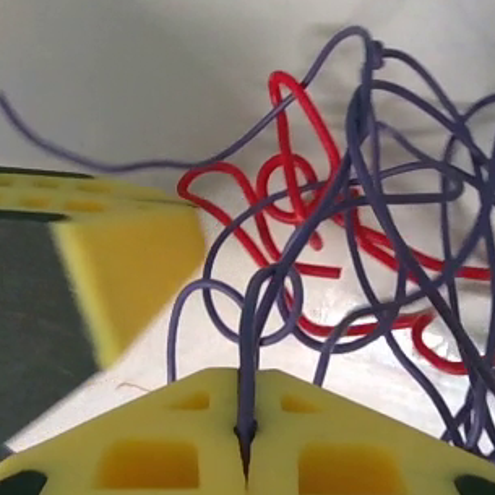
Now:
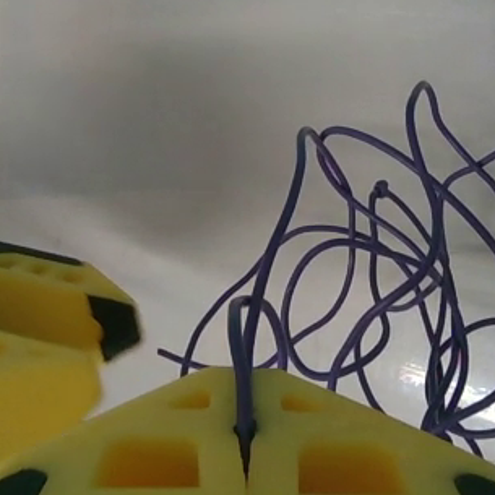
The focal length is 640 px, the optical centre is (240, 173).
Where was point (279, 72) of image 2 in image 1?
[88, 29]
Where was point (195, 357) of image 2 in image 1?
hidden
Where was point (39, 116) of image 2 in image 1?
out of view
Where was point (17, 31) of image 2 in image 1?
out of view
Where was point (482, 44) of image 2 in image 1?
out of view
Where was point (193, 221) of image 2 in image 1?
hidden
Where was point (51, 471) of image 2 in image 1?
on the gripper
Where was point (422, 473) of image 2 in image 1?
on the gripper
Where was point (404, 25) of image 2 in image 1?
out of view
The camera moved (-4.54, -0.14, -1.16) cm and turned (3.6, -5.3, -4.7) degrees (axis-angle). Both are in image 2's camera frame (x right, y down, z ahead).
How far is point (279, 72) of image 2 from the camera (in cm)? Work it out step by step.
Same point in image 1: (88, 29)
Lens distortion: small
Corrected for the turn = (88, 29) rotated by (-3.6, 5.3, 4.7) degrees = (161, 64)
Shift in x = 161 - 279 = -118 px
Pixels from centre = 161 - 240 = -79 px
Depth = (focal length * move right - pixels from centre * move ahead) / shift = (640 * (-4.54) - (-79) * (-1.16)) / (-118) = (-2905.6 - 91.64) / (-118) = -2997.24 / (-118) = 25.4 cm
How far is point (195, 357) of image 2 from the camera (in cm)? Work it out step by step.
Same point in image 1: hidden, so can't triangulate
Estimated depth ≈ 29.2 cm
